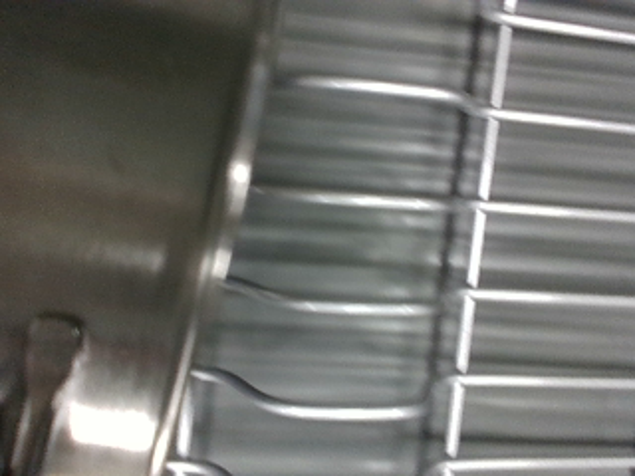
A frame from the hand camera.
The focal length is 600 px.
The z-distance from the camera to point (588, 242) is 22.6 cm.
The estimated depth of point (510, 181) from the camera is 22.1 cm.
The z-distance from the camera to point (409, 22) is 21.1 cm.
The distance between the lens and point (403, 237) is 22.0 cm.
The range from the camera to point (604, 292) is 22.8 cm.
